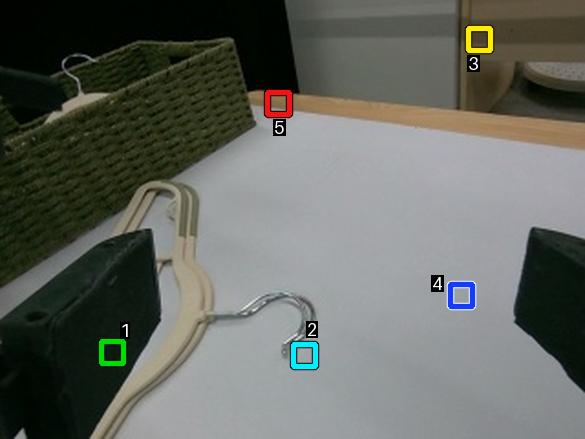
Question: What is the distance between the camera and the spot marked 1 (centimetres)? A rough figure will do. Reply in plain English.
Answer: The range from the camera to the spot marked 1 is 7 centimeters.

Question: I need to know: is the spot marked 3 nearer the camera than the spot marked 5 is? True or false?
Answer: False.

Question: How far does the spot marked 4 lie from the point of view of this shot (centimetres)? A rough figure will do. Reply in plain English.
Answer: Measured from the camera, the spot marked 4 is 27 centimeters away.

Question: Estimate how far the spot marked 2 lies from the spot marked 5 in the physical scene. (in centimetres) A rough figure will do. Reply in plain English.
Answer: The straight-line distance between the spot marked 5 and the spot marked 2 is 50 centimeters.

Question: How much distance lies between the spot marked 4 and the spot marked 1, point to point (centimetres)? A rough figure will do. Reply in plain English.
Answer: From the spot marked 4 to the spot marked 1 it is 25 centimeters.

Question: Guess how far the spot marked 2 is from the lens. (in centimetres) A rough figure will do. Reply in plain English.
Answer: The distance from the camera to the spot marked 2 comes out to 26 centimeters.

